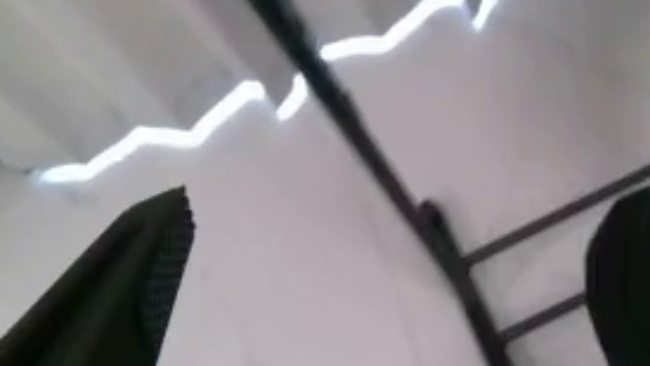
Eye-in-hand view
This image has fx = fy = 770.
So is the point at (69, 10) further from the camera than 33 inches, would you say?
Yes
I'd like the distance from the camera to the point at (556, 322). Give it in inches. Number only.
42.1
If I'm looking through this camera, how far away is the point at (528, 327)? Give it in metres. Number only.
1.074
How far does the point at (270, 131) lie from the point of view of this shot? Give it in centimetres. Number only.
141.9
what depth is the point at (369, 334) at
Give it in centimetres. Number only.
116.6
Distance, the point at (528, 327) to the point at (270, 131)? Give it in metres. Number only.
0.598
